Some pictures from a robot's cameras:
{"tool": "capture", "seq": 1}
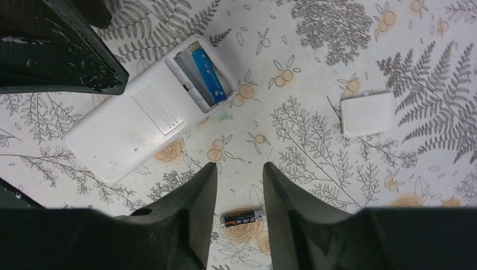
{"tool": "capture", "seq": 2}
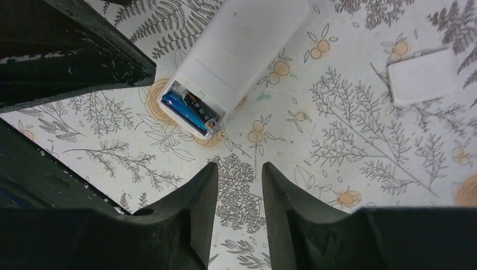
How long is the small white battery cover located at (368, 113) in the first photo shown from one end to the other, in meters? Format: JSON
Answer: {"estimate_m": 0.051}
